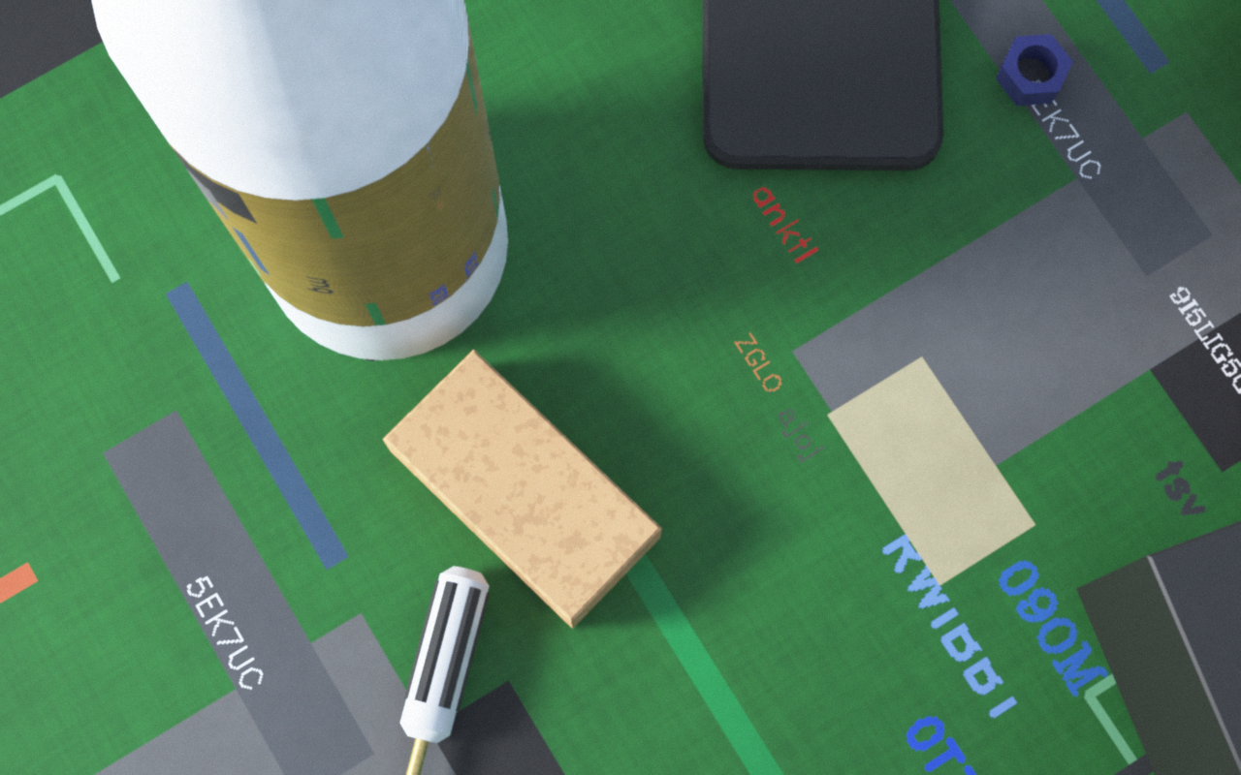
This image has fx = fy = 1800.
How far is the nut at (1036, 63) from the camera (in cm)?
57.0
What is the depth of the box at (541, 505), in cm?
52.5
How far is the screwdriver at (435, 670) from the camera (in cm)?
52.4
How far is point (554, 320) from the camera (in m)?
0.552
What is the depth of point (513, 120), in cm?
56.6
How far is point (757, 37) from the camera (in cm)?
56.4
